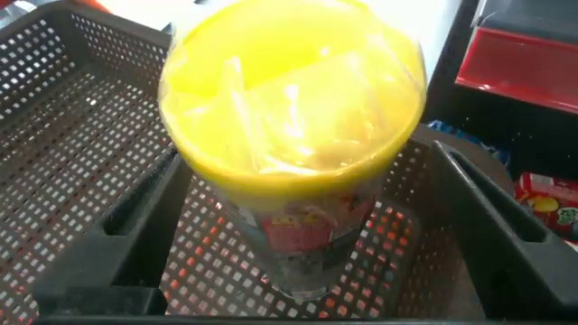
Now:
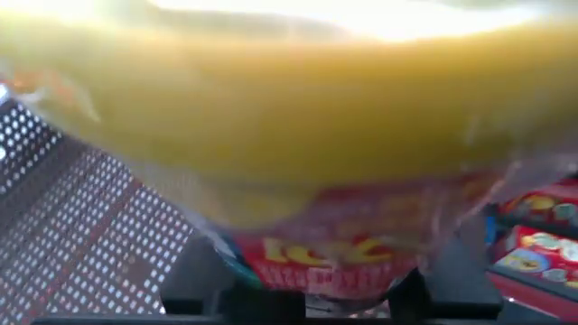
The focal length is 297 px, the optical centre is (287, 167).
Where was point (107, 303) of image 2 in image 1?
hidden
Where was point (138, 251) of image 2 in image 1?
hidden
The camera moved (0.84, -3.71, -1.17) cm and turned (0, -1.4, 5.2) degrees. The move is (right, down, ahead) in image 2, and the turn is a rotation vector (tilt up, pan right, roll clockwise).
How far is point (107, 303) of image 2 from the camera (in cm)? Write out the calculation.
Match in image 1: hidden, so can't triangulate
Depth by eye ~ 30.1 cm
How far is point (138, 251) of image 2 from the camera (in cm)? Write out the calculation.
Match in image 1: hidden, so can't triangulate
Depth by eye ~ 31.9 cm
